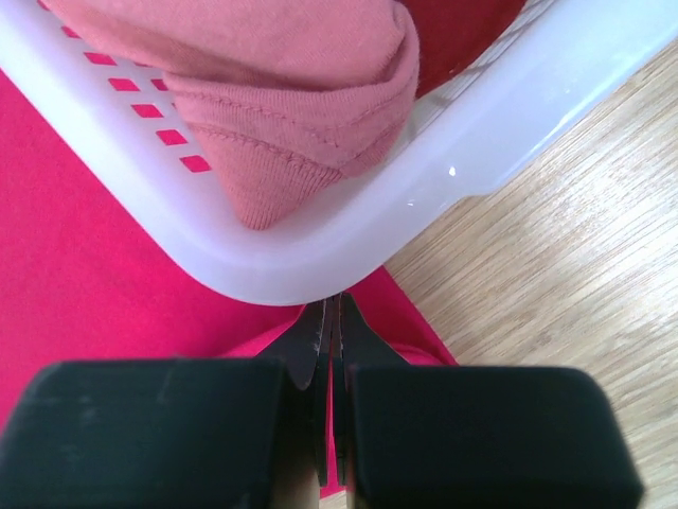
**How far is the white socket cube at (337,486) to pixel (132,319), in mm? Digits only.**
White socket cube not found.

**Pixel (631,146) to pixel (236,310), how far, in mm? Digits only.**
195

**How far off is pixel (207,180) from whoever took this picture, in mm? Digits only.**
110

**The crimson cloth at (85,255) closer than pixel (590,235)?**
No.

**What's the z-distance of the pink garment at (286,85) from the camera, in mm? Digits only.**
102

